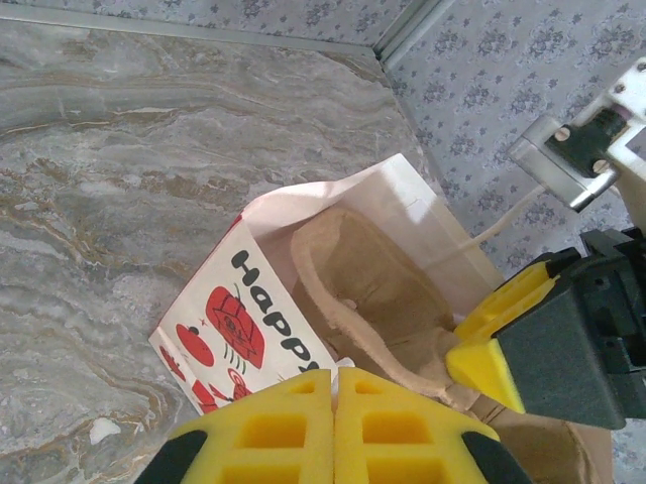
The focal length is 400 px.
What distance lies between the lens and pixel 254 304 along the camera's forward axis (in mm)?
189

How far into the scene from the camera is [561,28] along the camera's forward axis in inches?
22.71

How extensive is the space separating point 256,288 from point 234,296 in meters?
0.027

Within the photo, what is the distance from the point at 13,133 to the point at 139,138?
109 mm

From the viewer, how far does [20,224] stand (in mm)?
339

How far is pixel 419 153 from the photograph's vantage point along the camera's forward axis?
0.704m

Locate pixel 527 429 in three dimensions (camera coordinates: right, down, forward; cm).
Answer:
(11.7, 11.0, 23.0)

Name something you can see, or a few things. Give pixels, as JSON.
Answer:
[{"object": "red-and-white bag", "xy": [226, 312]}]

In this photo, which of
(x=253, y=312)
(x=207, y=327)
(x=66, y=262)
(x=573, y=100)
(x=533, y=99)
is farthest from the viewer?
(x=533, y=99)

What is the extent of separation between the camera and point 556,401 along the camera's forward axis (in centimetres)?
15.9

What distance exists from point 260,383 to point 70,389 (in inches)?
7.79

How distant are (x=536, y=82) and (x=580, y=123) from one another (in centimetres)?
55.4

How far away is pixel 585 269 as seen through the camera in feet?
0.502

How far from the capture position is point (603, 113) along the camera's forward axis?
0.492 feet

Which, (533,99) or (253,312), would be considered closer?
(253,312)

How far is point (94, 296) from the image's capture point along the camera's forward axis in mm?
350

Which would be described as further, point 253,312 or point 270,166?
point 270,166

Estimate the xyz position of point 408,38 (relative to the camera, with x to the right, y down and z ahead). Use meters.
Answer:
(0.154, -0.392, 0.755)
